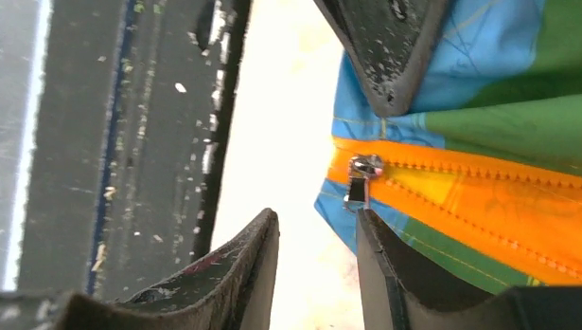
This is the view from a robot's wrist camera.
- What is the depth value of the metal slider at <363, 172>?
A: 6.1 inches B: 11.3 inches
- A
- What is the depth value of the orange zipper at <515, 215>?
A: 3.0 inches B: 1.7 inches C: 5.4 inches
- C
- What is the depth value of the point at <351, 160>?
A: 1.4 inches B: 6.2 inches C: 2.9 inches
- B
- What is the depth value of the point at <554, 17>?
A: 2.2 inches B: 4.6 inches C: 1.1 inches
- B
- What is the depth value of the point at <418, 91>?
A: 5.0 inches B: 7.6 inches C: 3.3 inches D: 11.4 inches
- A
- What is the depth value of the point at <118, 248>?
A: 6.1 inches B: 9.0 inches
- B
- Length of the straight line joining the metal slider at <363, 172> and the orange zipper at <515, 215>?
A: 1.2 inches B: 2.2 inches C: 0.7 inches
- B
